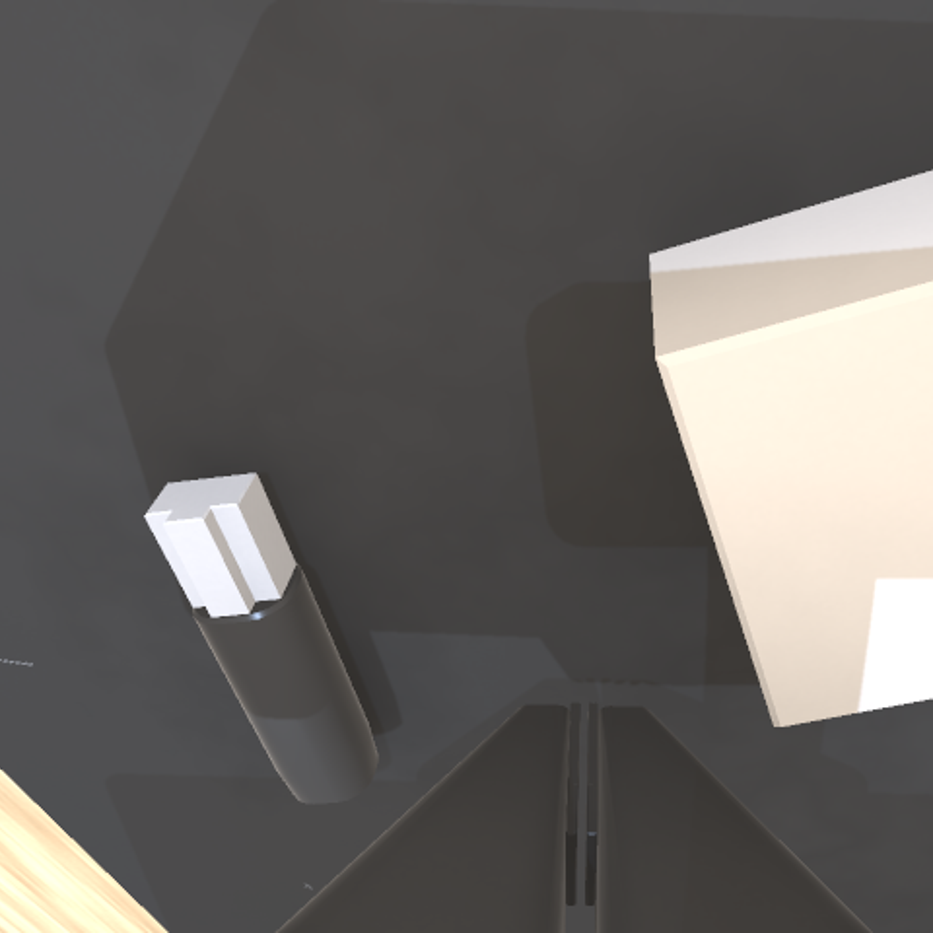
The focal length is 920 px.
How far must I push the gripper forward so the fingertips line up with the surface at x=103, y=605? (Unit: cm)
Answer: 1.4 cm
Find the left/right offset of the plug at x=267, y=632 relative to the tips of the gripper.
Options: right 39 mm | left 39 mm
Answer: left 39 mm
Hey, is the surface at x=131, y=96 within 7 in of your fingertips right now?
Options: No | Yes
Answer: Yes
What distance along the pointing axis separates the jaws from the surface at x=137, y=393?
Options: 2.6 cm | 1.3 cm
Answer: 1.3 cm
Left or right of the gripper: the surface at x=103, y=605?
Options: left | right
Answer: left
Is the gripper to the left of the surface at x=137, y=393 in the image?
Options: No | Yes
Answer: No
